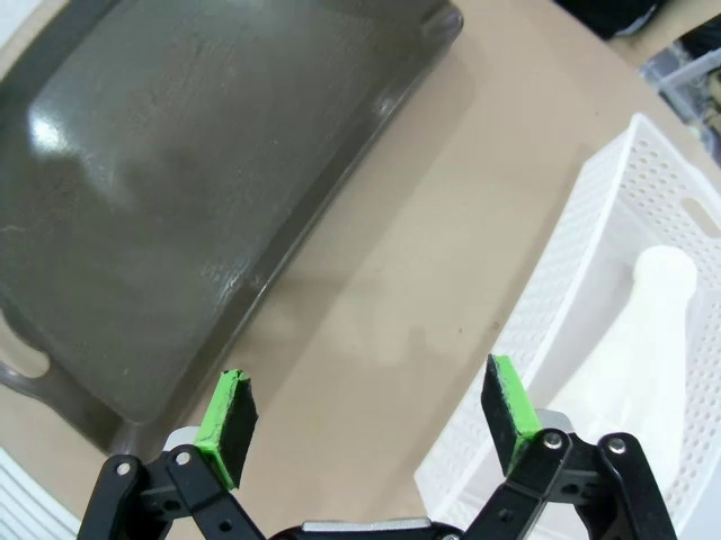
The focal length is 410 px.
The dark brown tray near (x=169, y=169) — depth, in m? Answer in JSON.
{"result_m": 0.237}

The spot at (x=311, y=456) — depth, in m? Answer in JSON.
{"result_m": 0.242}

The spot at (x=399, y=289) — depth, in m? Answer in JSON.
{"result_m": 0.257}

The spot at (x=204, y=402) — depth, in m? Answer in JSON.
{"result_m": 0.234}

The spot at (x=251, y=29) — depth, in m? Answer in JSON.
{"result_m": 0.250}

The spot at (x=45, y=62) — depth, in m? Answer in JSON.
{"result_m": 0.217}

